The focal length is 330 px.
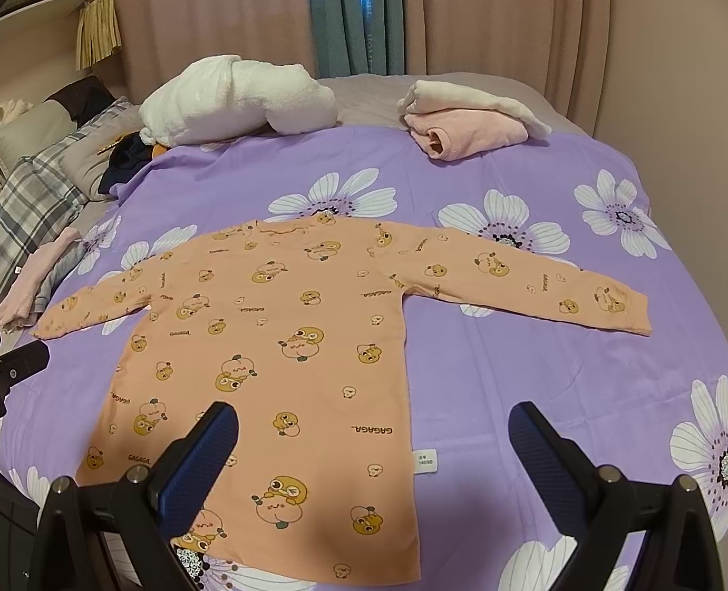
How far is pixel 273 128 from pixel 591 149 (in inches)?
27.58

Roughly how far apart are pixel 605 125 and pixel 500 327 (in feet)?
4.287

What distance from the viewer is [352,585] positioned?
0.172 meters

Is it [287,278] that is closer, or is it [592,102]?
[287,278]

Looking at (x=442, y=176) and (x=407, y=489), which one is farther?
(x=442, y=176)

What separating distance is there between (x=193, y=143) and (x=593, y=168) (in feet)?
2.908

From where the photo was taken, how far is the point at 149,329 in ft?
1.183

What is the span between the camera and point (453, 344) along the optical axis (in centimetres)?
32.4

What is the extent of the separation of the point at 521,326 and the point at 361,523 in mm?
259

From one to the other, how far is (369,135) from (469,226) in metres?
0.319

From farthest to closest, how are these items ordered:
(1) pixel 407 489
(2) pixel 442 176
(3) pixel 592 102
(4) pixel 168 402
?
(3) pixel 592 102, (2) pixel 442 176, (4) pixel 168 402, (1) pixel 407 489

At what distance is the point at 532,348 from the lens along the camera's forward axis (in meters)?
0.308

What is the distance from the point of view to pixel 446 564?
0.178 meters

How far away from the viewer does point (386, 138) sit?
1.994 ft

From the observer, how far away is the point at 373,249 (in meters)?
0.436

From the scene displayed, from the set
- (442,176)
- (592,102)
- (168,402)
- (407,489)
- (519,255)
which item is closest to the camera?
(407,489)

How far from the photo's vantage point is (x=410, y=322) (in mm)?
348

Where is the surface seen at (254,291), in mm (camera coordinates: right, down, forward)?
(-140, -6, 402)

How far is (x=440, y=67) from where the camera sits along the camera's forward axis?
104.2 centimetres

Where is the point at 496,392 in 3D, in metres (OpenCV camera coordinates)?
(0.125, 0.091, 0.280)

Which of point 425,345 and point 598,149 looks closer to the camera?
point 425,345

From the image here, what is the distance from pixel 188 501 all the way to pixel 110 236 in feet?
2.418

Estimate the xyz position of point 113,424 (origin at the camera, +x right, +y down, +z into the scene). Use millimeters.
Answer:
(-292, 142, 268)
